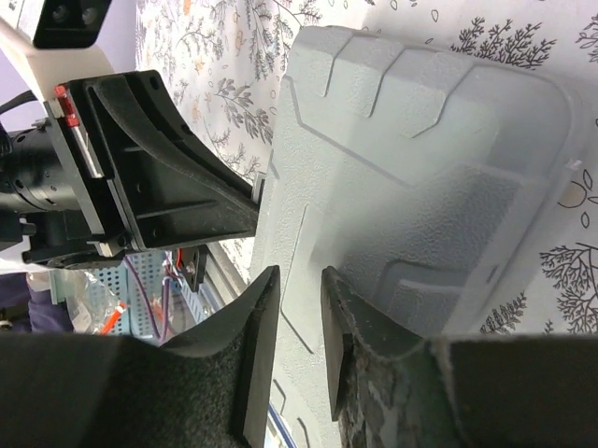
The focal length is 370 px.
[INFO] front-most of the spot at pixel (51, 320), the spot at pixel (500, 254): spot at pixel (500, 254)
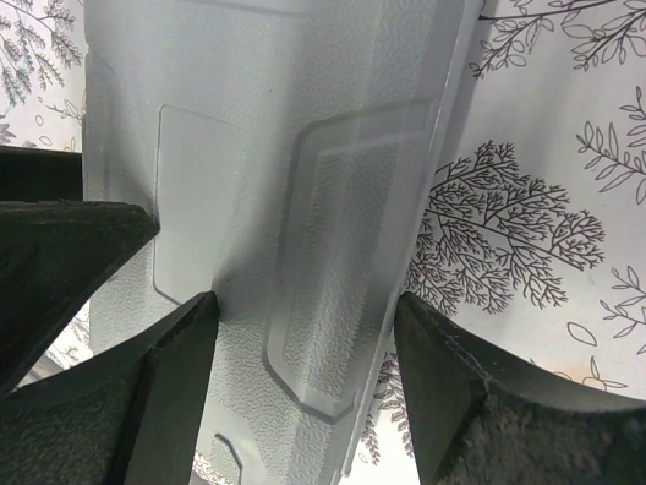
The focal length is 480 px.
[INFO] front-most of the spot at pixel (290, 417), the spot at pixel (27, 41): spot at pixel (290, 417)
